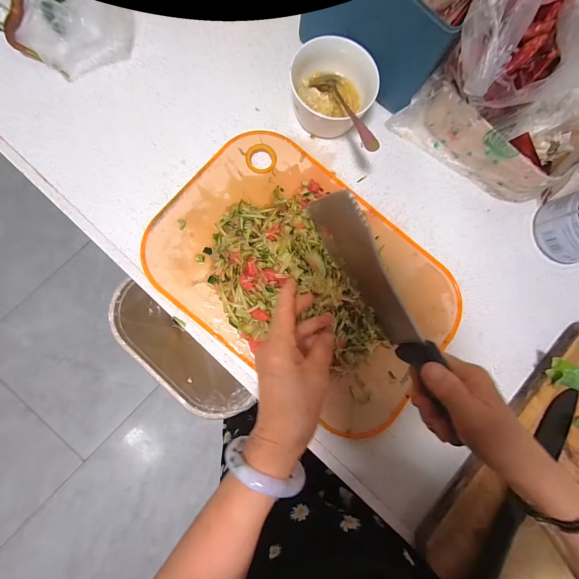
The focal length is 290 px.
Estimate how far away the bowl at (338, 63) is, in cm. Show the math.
Edge pixels: (333, 35), (333, 138)
Real span across the line of sight ≈ 14.0 cm
Span in pixels = 138 − 35 = 103 px
Depth = focal length × real span / span in pixels = 290 × 14.0 / 103 = 39.4 cm
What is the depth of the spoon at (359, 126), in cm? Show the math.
Edge pixels: (315, 77), (379, 148)
Real span across the line of sight ≈ 12.2 cm
Span in pixels = √((379 − 315)² + (148 − 77)²) = 96 px
Depth = focal length × real span / span in pixels = 290 × 12.2 / 96 = 36.9 cm
